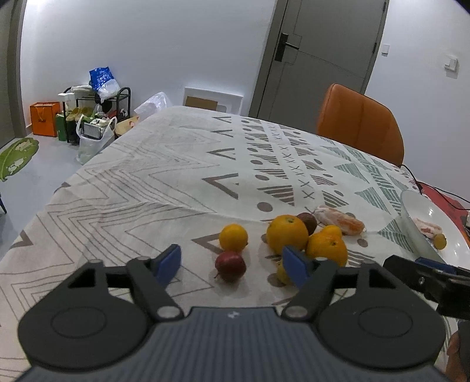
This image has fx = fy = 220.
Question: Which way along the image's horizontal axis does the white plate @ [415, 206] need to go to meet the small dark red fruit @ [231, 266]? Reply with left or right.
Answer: Left.

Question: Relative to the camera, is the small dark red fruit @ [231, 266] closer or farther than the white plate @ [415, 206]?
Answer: Closer.

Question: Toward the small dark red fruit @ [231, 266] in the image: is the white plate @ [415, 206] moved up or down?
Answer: Down.

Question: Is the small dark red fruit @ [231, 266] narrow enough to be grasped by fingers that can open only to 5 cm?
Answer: Yes.

